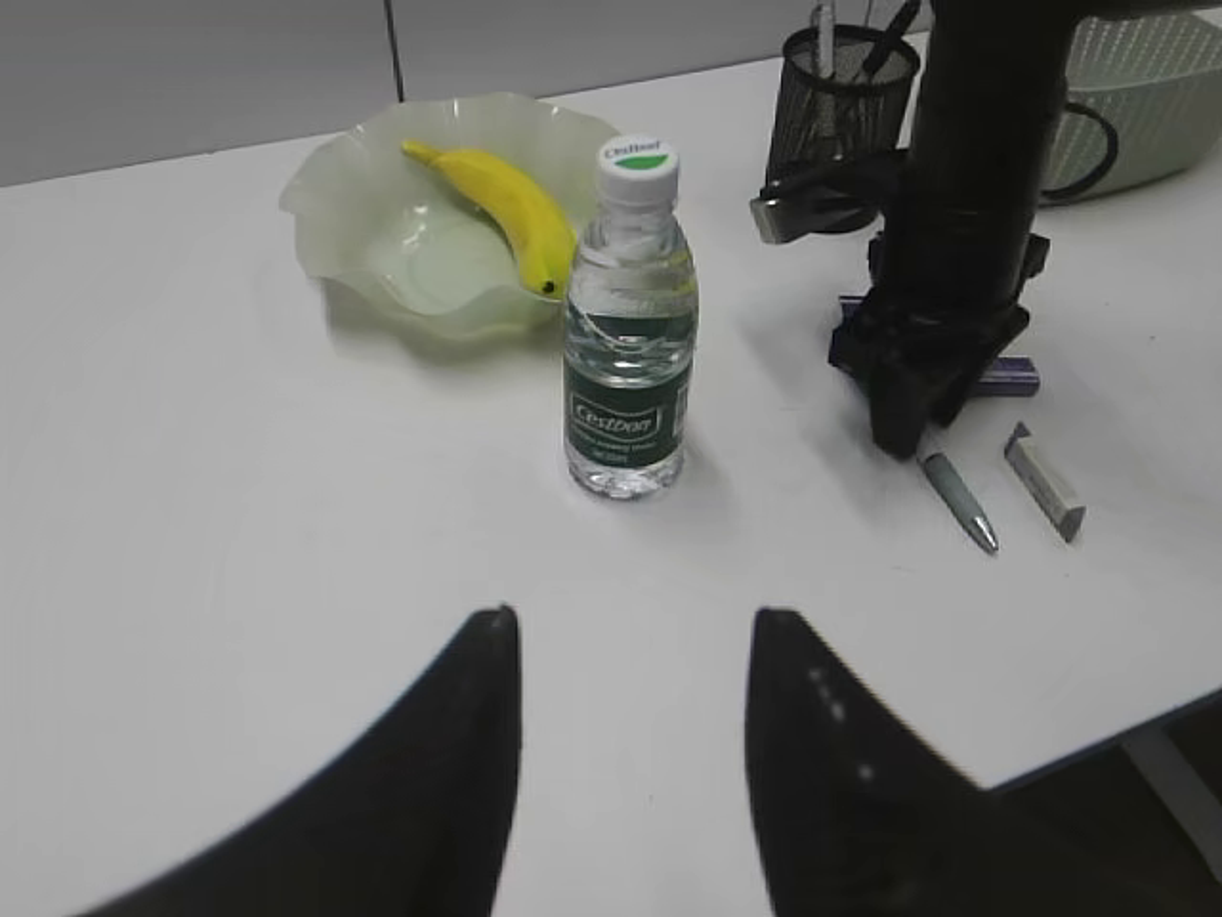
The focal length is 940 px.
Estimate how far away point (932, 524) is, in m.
0.447
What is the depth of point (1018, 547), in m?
0.440
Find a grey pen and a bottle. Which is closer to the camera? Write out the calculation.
Grey pen: at (969, 514), depth ≈ 44.5 cm
Bottle: at (631, 316), depth ≈ 37.1 cm
Compare the depths: 37.1 < 44.5
Answer: bottle
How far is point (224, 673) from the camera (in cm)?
38.6
